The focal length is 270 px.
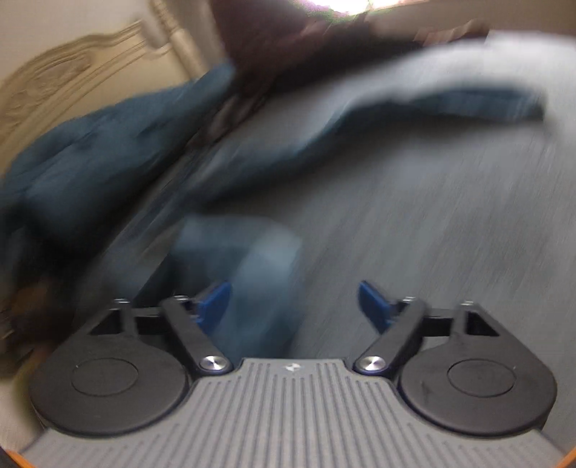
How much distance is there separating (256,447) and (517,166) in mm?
321

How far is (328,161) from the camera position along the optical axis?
1.262ft

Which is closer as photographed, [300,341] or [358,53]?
[300,341]

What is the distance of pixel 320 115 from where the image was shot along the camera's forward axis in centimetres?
53.1

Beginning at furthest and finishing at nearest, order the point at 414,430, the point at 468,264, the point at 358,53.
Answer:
1. the point at 358,53
2. the point at 468,264
3. the point at 414,430

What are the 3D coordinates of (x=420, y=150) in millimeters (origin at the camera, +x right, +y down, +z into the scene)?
(162, -120, 302)

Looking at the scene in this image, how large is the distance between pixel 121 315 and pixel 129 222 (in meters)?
0.68

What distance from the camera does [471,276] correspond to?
173 mm

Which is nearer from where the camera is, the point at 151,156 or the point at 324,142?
the point at 324,142

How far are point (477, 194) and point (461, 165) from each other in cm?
5.3

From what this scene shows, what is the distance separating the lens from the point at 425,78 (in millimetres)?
449

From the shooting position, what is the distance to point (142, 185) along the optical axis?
27.48 inches

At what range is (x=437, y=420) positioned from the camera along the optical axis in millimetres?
38

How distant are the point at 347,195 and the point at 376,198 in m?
0.04

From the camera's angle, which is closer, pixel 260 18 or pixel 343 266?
pixel 343 266

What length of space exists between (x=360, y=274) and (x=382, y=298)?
0.12 metres

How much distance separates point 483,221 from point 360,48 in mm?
710

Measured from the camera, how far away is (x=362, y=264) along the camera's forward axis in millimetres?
237

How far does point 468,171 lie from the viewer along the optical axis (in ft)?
0.79

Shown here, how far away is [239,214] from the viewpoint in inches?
15.76

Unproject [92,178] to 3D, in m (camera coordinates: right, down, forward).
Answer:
(-0.562, -0.182, 0.577)

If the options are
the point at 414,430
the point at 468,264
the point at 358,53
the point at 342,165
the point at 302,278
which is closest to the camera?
the point at 414,430

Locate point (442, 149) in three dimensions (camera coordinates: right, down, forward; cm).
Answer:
(18.4, -11.8, 28.3)
